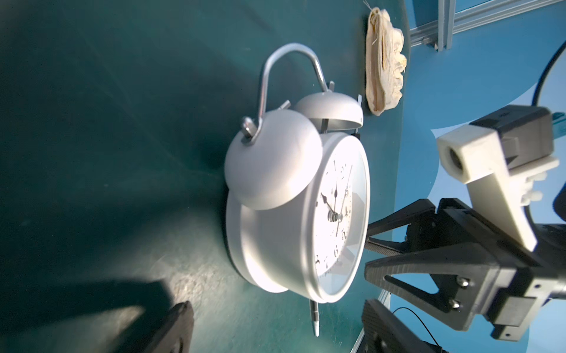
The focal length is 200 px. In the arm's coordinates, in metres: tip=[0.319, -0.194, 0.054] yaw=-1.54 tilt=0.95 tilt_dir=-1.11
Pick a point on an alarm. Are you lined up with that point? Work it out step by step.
Alarm: at (294, 214)
Where the gripper would land if lowered straight down: (226, 272)
Error right in the picture ≈ 0.001 m
Error up in the picture ≈ 0.040 m
Picture right, in the arm's axes = (cos(yaw), sin(yaw)) = (cos(-1.54), sin(-1.54)) = (0.031, -1.000)
Picture up, in the arm's axes = (-sin(yaw), cos(yaw)) = (1.000, 0.031)
Move = error right × picture right + error up × picture up = 0.001 × (0.031, -1.000) + 0.040 × (1.000, 0.031) = (0.040, 0.000) m
Target = tip + move = (0.319, -0.194) + (0.040, 0.000) = (0.359, -0.194) m
Distance to move = √(0.040² + 0.000²) = 0.040 m
Lined up (within 0.02 m)? 0.040 ≥ 0.02, so no
